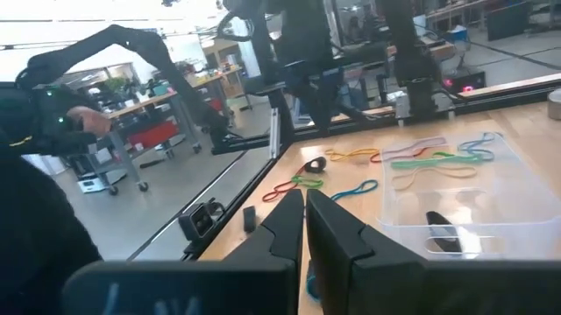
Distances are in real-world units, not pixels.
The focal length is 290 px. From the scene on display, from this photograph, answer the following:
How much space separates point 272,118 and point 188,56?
3.88 metres

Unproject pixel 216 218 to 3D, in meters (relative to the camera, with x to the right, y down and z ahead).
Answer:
(-0.110, 0.111, 0.514)

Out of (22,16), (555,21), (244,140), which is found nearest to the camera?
(244,140)

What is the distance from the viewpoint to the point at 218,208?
0.53 m

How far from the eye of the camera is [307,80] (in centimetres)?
35.0

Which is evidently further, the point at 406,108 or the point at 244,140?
the point at 244,140

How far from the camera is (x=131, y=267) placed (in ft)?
0.11

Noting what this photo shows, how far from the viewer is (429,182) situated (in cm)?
43.3

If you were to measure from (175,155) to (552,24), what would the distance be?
467.0cm

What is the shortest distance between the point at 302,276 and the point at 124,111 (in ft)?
10.86

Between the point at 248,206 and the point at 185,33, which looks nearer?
the point at 248,206

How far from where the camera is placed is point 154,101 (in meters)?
3.23

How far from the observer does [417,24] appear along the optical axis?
58.3cm

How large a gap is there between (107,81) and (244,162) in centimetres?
298.7

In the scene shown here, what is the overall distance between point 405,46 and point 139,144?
3219 millimetres

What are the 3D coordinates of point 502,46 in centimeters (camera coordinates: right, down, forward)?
(251.8, -123.7, 313.6)

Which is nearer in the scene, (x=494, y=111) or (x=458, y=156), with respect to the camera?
(x=458, y=156)

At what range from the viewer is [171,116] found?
341.6 cm

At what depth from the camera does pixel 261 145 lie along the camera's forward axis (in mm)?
847

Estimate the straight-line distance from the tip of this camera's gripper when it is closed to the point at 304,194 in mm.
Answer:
407

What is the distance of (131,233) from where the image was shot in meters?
2.10

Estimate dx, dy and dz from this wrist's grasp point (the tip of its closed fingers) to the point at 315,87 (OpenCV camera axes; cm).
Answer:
(3.6, -10.6, 24.4)

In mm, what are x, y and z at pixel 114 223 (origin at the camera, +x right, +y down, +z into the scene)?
(-1363, 554, 2352)

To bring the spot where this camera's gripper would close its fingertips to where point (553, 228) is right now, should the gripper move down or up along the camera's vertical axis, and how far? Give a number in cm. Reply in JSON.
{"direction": "down", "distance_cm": 5.3}

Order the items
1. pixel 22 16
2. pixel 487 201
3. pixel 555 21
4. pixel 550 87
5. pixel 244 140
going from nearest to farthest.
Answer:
1. pixel 487 201
2. pixel 550 87
3. pixel 244 140
4. pixel 555 21
5. pixel 22 16

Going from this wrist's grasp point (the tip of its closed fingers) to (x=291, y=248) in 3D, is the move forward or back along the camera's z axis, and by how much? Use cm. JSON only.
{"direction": "back", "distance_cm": 4.9}

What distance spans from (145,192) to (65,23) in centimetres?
274.0
